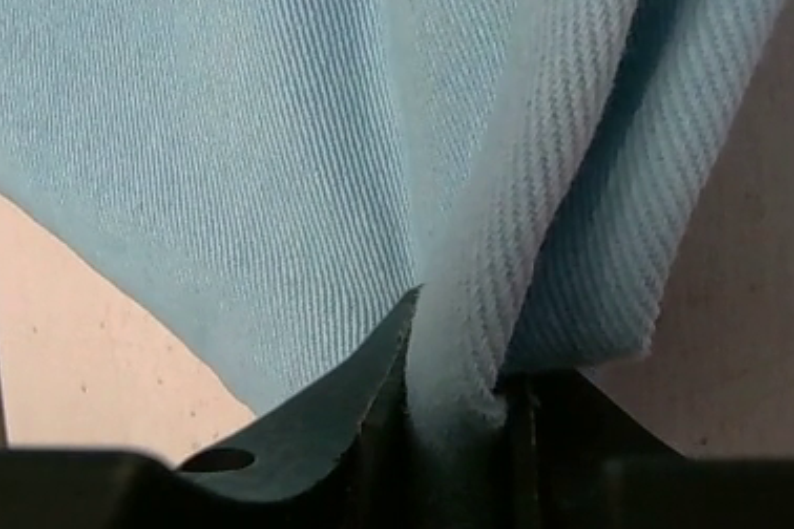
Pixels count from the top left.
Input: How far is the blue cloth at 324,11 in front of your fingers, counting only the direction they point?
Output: The along-axis distance from the fingertips to the blue cloth at 324,11 works out to 2.0 in.
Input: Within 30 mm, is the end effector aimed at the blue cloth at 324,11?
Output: No.
